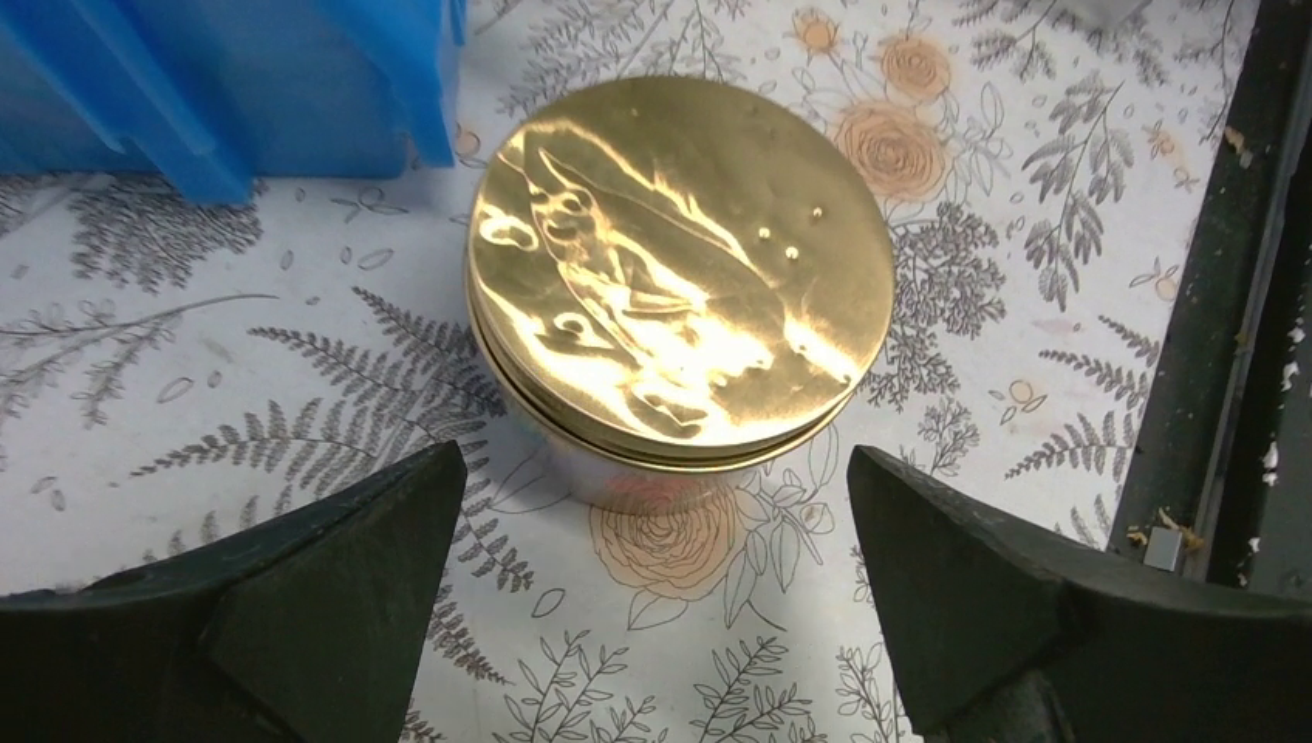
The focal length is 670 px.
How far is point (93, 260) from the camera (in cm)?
17.6
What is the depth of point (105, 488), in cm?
15.8
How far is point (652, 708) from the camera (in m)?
0.158
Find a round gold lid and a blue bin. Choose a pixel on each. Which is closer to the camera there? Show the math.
Round gold lid: pixel (681, 248), depth ~ 12.4 cm
Blue bin: pixel (206, 92), depth ~ 15.3 cm
Comparison: 12.4 < 15.3
Closer: round gold lid
